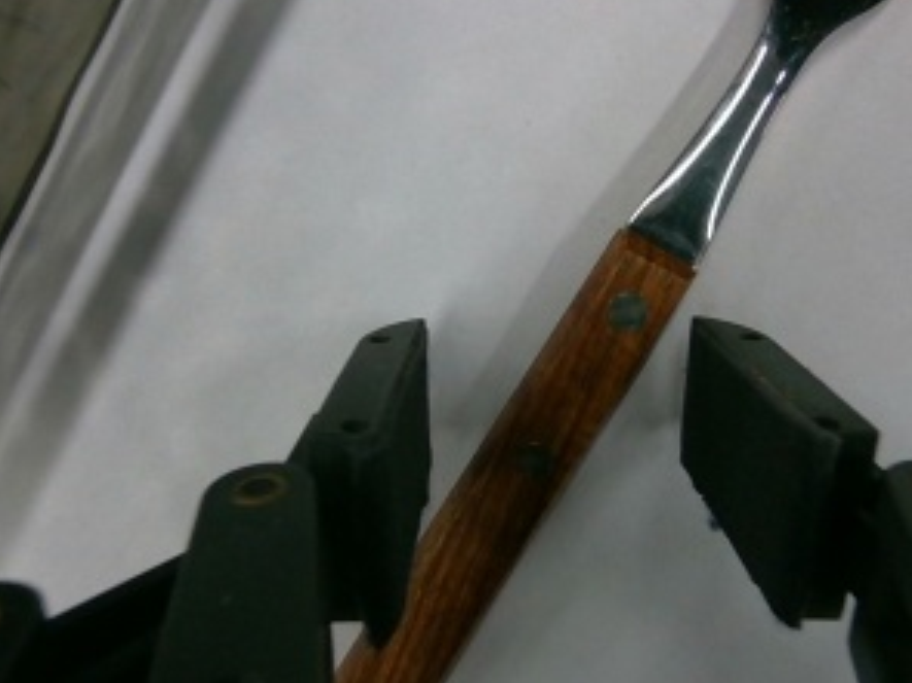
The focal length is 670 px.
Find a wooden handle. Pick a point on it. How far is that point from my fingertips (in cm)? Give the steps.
Where the fingertips would meet: at (564, 363), depth ≈ 11.2 cm
Wooden handle: at (592, 356), depth ≈ 10.1 cm
Forward = object depth - fingertip depth = 10.1 - 11.2 = -1.1 cm
Right of the fingertips ≈ 0.3 cm
Down from the fingertips ≈ -0.2 cm
Distance = √(forward² + right² + down²) = √((-1.1)² + 0.3² + (-0.2)²) = 1.2 cm
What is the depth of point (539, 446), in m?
0.103
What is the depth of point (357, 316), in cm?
11.2
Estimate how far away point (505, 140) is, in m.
0.108
